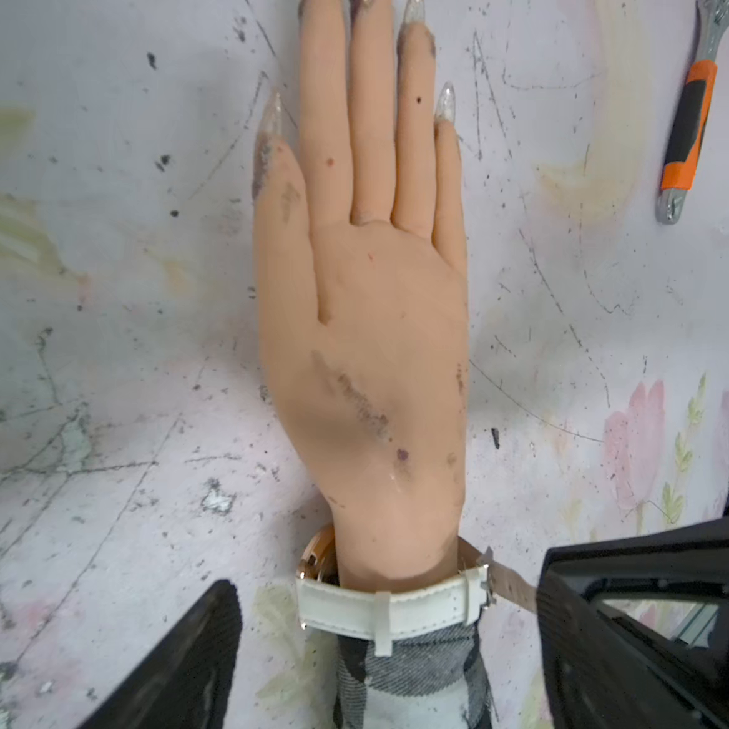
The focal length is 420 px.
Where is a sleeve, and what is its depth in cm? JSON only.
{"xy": [415, 695], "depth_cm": 14.1}
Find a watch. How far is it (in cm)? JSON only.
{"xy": [381, 617], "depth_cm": 13.4}
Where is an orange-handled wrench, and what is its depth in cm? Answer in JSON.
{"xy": [702, 79], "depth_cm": 30.8}
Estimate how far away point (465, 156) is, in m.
0.194
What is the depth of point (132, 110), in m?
0.118
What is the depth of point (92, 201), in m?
0.115
